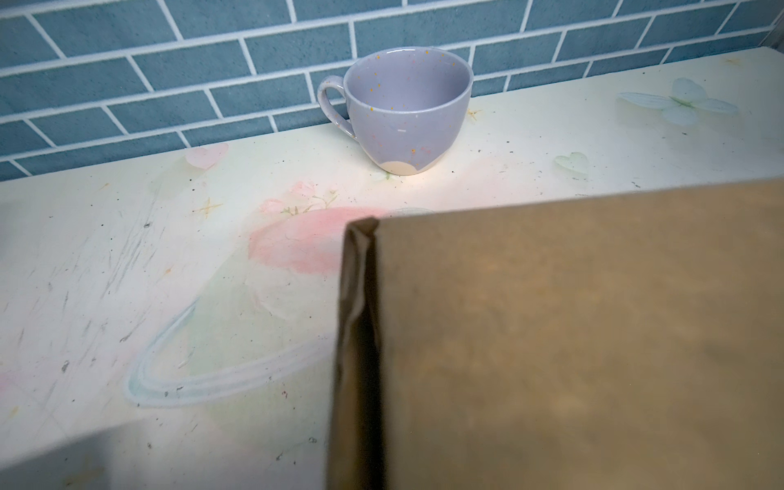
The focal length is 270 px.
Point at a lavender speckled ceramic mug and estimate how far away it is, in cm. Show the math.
Pixel: (404, 89)
Opposite edges: (363, 58), (452, 142)
Span in pixels = sqrt((452 - 363)**2 + (142 - 58)**2) = 122 px
Real span ~ 12.5 cm
Depth = focal length * real span / span in pixels = 270 * 12.5 / 122 = 27.7 cm
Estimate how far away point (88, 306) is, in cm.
24.0
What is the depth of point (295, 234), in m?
0.266
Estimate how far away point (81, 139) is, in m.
0.364
